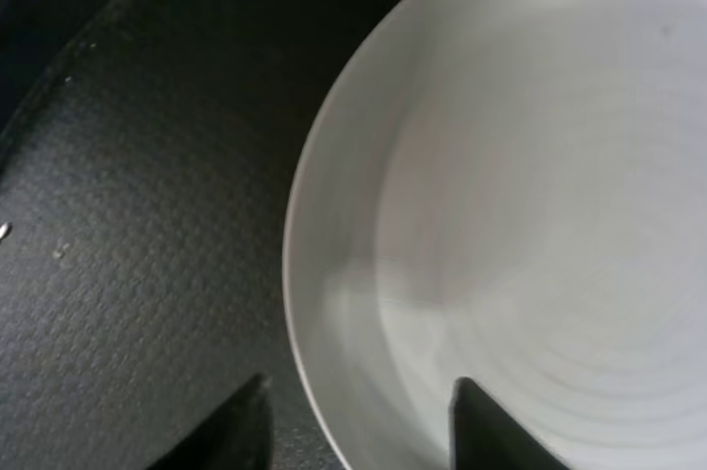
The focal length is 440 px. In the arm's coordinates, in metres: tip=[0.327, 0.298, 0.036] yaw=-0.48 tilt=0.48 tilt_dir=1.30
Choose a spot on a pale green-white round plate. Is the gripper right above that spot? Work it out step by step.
Pale green-white round plate: at (559, 241)
Where the gripper would land: (367, 358)
Error right in the image ≈ 0.056 m
Error up in the image ≈ 0.036 m
Image right, in the arm's axes = (cos(yaw), sin(yaw)) = (cos(-0.48), sin(-0.48)) = (0.887, -0.462)
Image up, in the arm's axes = (-sin(yaw), cos(yaw)) = (0.462, 0.887)
Move = error right × image right + error up × image up = 0.056 × (0.887, -0.462) + 0.036 × (0.462, 0.887) = (0.066, 0.006) m
Goal = tip + move = (0.327, 0.298) + (0.066, 0.006) = (0.393, 0.304) m
Distance to move = √(0.066² + 0.006²) = 0.066 m
Lined up (within 0.02 m)? 0.066 ≥ 0.02, so no
